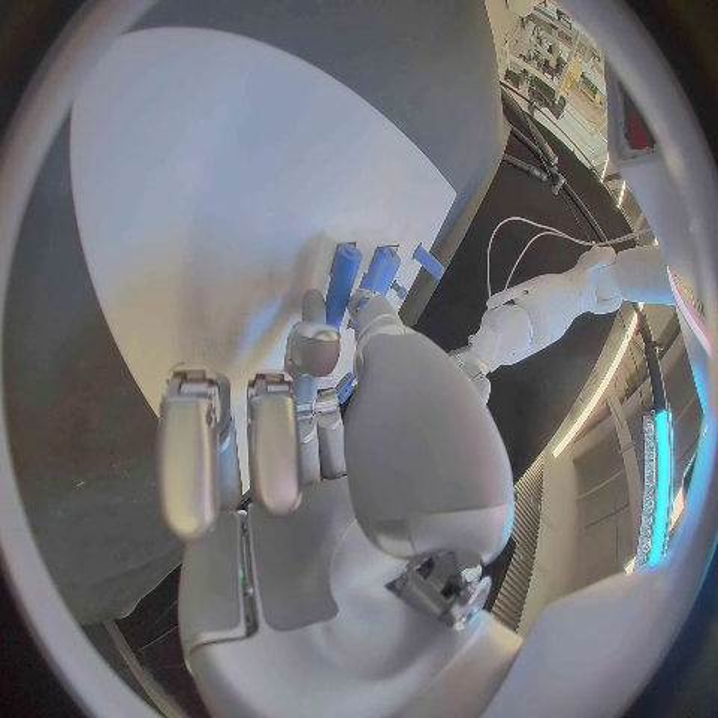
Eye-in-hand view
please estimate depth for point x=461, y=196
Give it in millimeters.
About 295 millimeters from the camera.

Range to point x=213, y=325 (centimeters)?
Roughly 9.0 centimeters from the viewpoint.

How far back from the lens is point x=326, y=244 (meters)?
0.124 meters.

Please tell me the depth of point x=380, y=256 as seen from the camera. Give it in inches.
Looks like 5.8 inches.

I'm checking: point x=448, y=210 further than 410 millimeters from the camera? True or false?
False.

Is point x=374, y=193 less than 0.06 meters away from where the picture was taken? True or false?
False.

